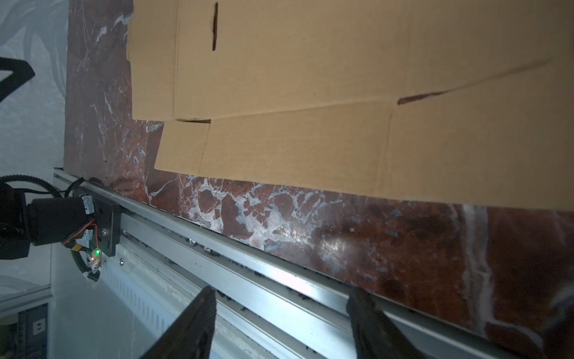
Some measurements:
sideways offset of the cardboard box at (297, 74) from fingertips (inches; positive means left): -0.4
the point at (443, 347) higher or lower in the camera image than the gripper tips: lower
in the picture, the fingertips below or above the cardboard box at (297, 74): below
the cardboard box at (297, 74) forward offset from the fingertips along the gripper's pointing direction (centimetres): 8.7
